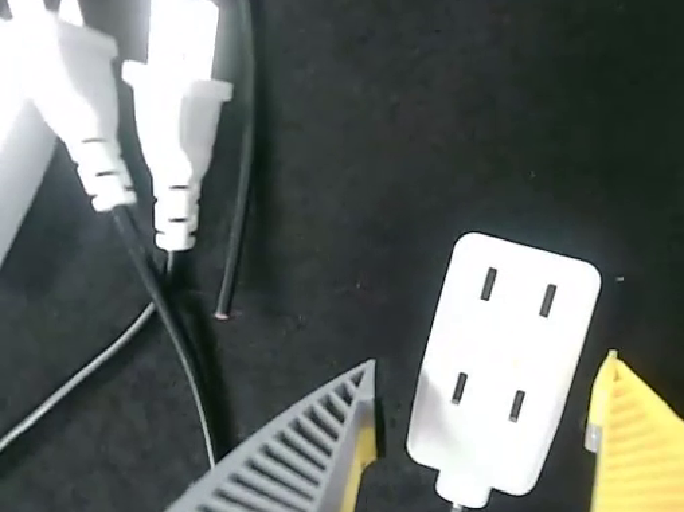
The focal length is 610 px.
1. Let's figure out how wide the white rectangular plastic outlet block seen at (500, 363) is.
0.03 m
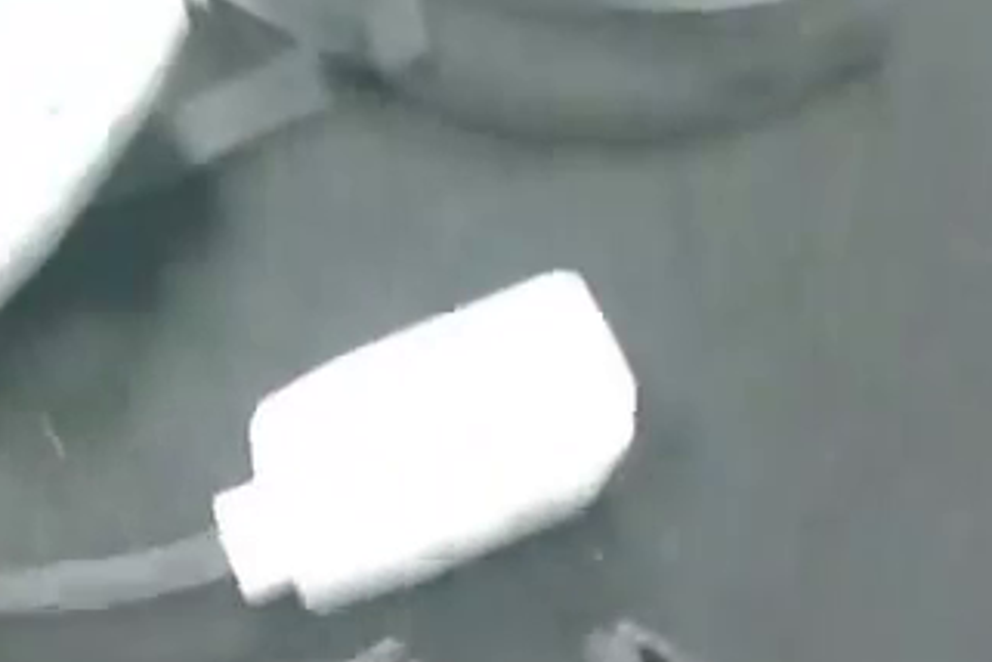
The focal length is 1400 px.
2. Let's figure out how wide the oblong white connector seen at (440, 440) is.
0.03 m
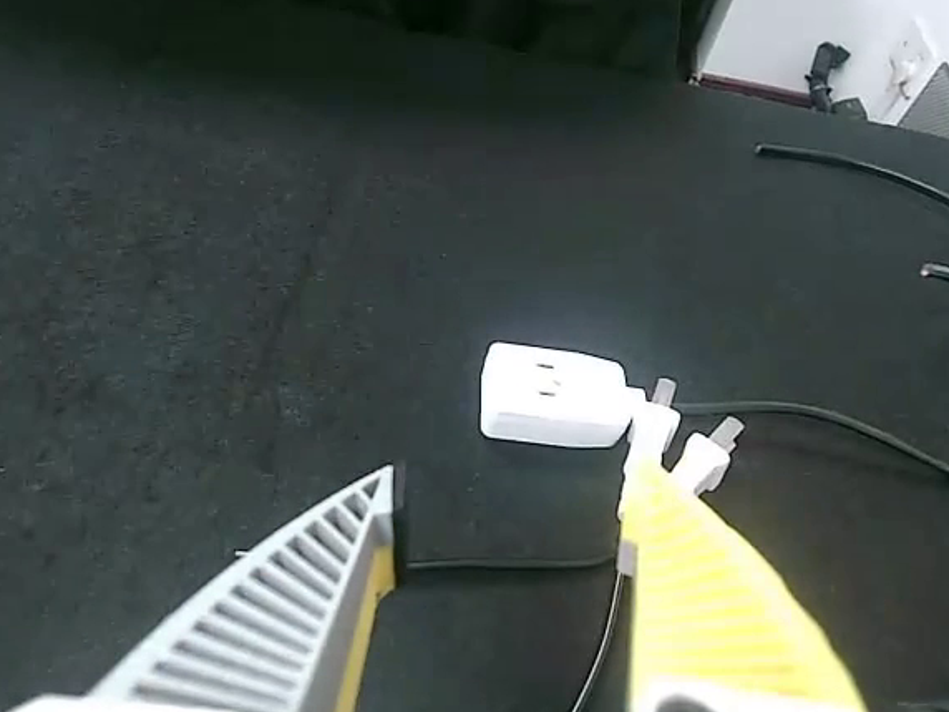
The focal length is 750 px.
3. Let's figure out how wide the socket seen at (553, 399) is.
0.03 m
